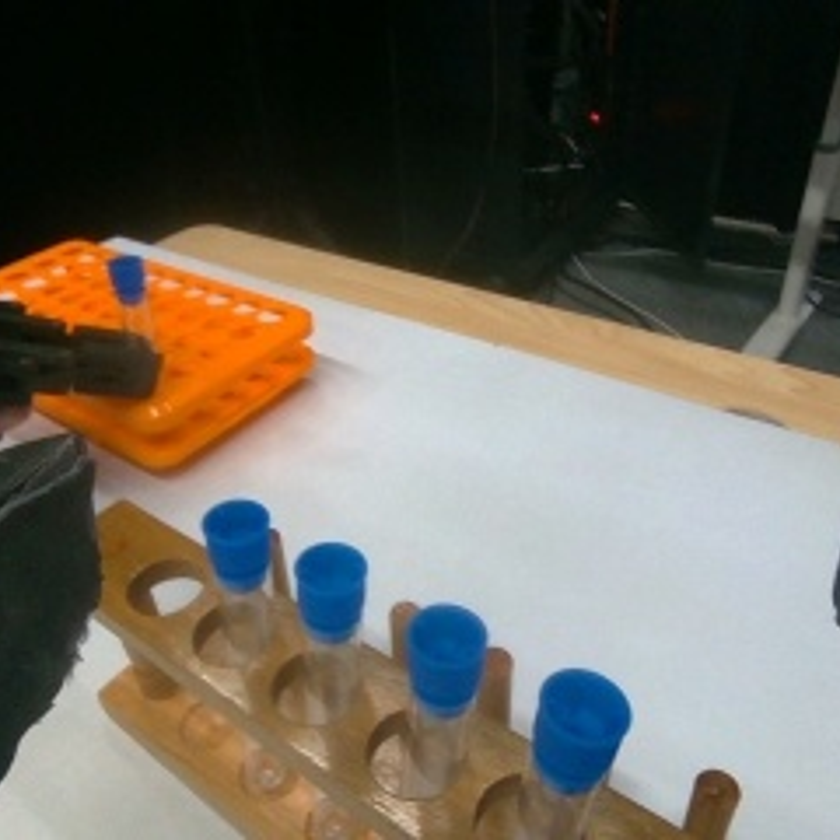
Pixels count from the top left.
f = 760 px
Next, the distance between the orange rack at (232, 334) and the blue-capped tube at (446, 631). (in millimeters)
Between the orange rack at (232, 334) and the blue-capped tube at (446, 631), the distance is 305 mm.
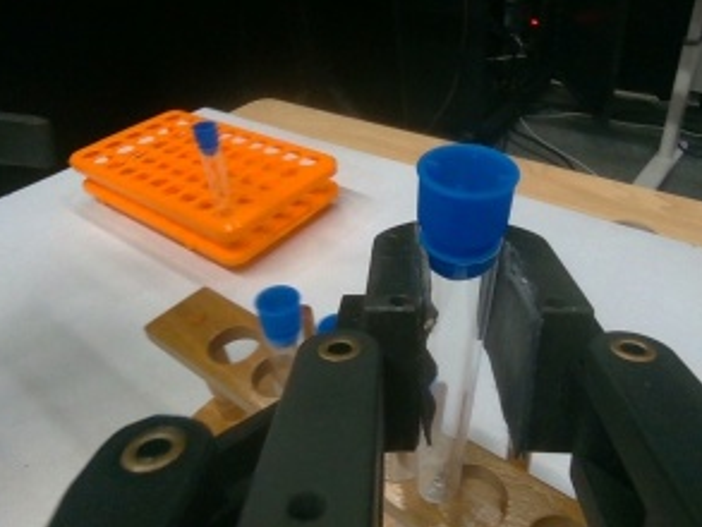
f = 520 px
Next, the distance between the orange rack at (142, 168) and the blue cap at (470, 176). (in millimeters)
Between the orange rack at (142, 168) and the blue cap at (470, 176), the distance is 455 mm.
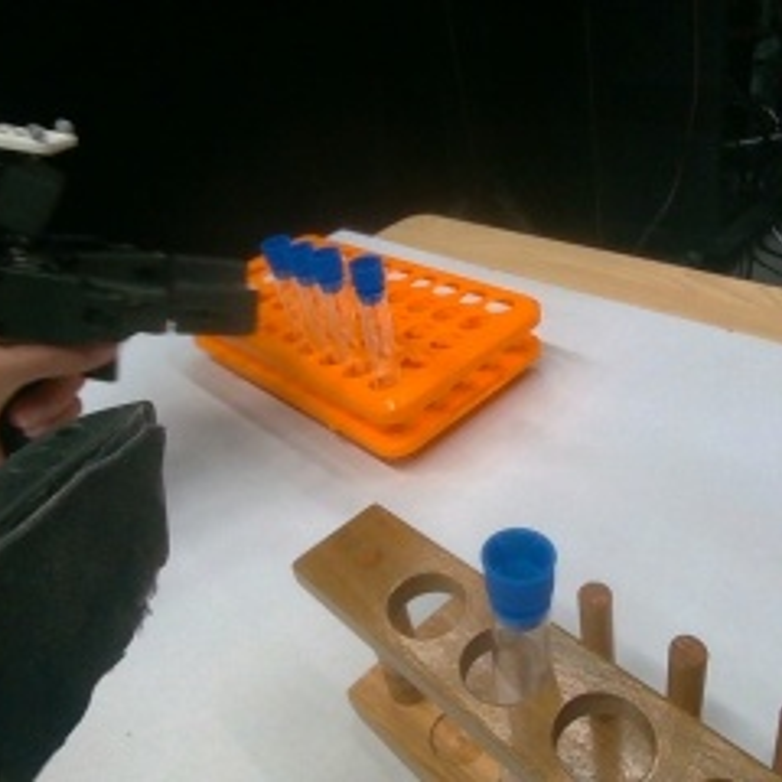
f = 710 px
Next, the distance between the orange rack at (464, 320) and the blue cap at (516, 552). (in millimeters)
Between the orange rack at (464, 320) and the blue cap at (516, 552), the distance is 259 mm.
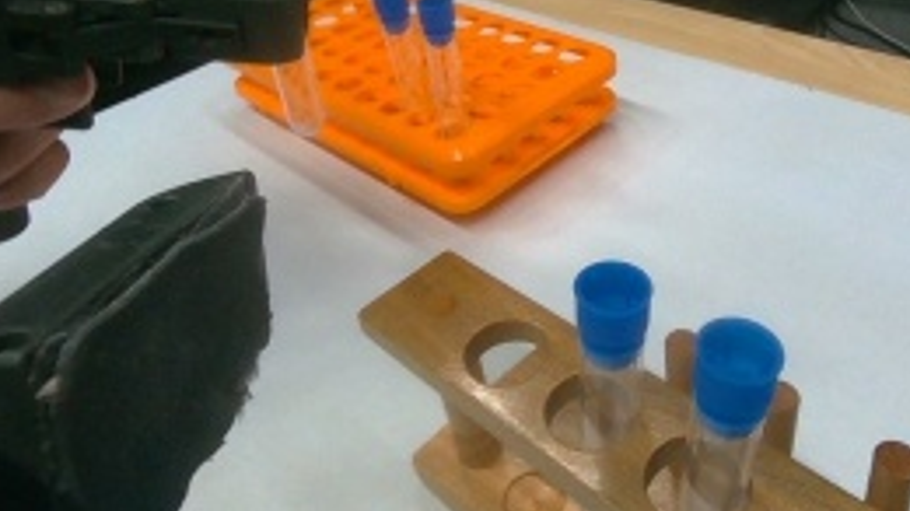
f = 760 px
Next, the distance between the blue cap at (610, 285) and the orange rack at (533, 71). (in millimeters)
Between the blue cap at (610, 285) and the orange rack at (533, 71), the distance is 259 mm.
